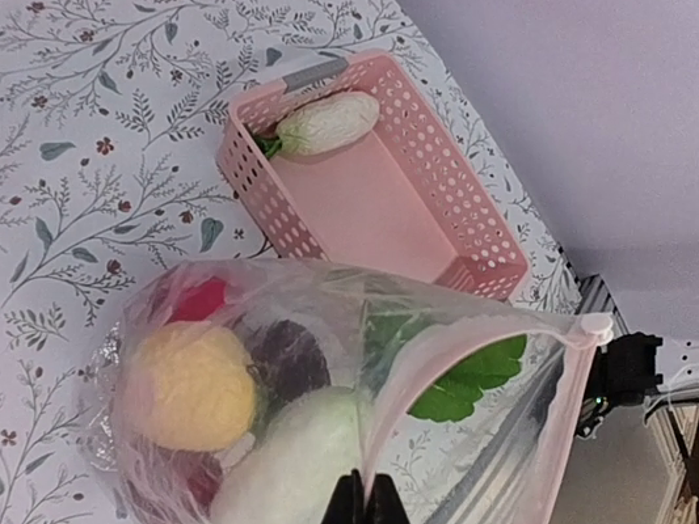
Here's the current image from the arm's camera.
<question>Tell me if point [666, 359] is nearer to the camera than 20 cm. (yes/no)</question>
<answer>No</answer>
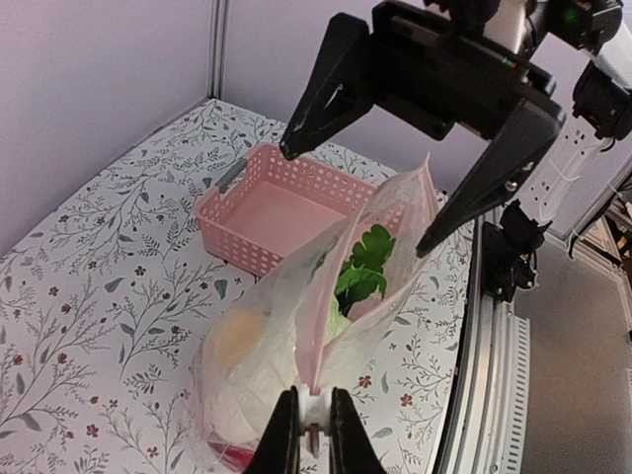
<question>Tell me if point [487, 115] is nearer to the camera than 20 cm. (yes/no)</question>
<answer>Yes</answer>
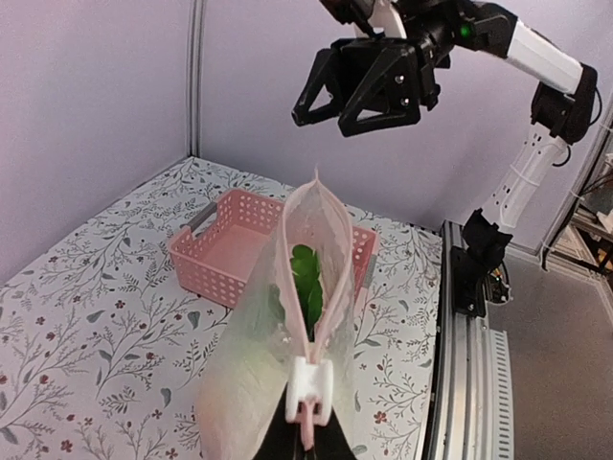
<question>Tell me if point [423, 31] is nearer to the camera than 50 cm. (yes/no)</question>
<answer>Yes</answer>
